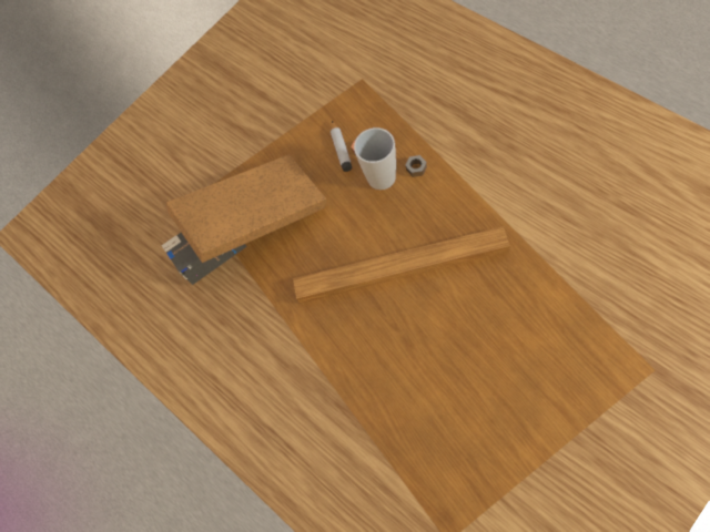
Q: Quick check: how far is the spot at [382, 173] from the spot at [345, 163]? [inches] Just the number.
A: 3.1
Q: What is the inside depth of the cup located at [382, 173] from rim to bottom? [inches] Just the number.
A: 2.9
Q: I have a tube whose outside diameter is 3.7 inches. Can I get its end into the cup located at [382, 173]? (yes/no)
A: no
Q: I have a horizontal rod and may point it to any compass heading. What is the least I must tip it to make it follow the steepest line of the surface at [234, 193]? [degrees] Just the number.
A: 21
